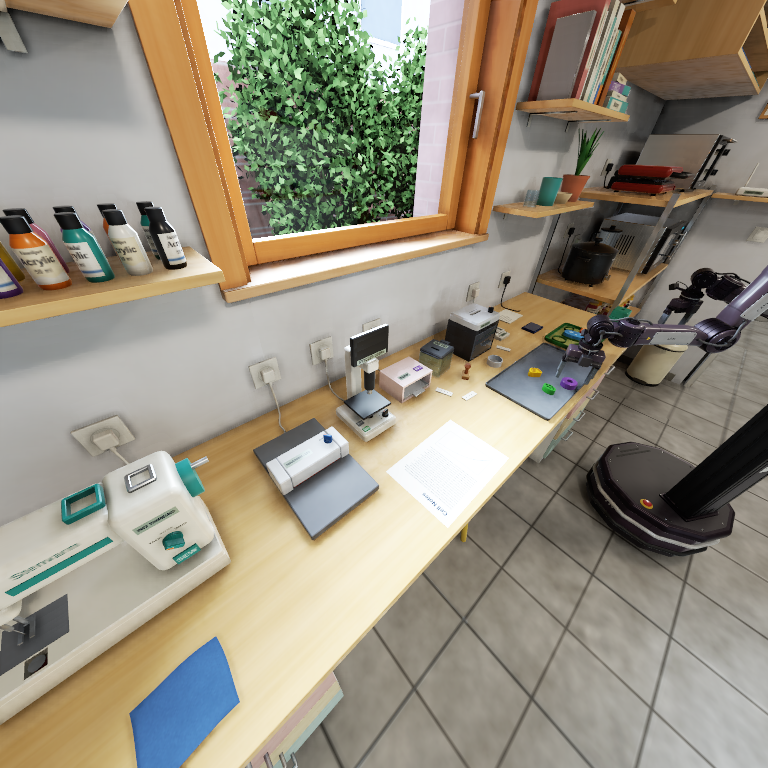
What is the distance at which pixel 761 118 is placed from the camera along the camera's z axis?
170.4cm

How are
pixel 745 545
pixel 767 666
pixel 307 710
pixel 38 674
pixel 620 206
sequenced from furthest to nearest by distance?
pixel 620 206 > pixel 745 545 > pixel 767 666 > pixel 307 710 > pixel 38 674

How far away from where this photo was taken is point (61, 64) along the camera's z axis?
422 mm

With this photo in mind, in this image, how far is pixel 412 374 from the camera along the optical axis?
3.394ft

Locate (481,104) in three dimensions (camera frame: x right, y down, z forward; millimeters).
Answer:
(337, -965, 1011)

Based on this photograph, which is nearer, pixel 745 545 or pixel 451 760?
pixel 451 760

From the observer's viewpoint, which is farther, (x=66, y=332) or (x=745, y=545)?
(x=745, y=545)

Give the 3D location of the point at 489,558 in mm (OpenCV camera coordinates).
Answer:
(491, 813, 1364)

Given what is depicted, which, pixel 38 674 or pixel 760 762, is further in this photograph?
pixel 760 762

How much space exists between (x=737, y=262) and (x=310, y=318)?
9.540 feet

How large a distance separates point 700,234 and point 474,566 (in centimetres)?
271.5

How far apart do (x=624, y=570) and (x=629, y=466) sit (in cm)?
47.9

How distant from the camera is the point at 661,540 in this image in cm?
129.0

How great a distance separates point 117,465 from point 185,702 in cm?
54.4

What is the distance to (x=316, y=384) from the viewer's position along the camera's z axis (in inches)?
41.94

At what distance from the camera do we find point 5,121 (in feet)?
1.358

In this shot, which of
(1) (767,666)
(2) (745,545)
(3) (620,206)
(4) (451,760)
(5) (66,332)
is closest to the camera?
(5) (66,332)

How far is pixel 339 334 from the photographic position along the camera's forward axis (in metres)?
1.023

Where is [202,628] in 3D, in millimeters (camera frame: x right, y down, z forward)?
(-331, 446, 534)

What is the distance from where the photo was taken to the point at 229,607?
1.835 feet

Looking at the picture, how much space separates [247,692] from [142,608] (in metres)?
0.232

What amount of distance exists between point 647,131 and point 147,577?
132.53 inches

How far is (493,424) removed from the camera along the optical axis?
959 mm
